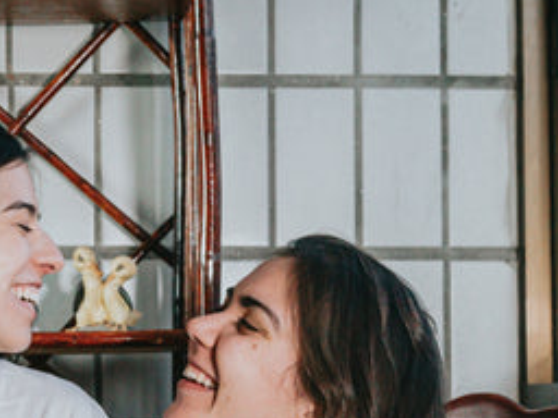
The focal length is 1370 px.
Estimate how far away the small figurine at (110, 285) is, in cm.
211.5
